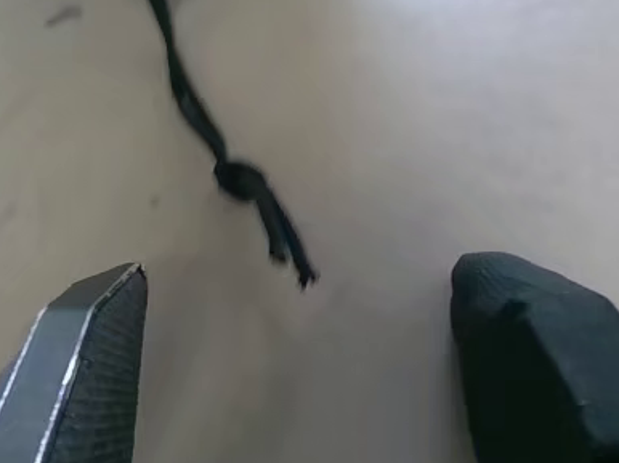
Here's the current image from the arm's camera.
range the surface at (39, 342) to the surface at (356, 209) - 59 millimeters
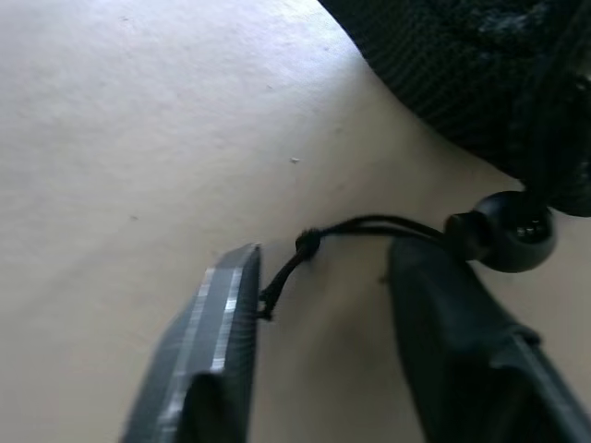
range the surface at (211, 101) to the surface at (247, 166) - 32 millimeters
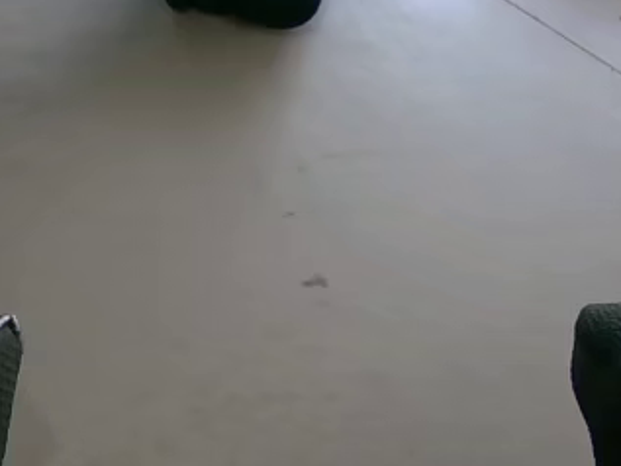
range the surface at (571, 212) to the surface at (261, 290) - 129 millimeters
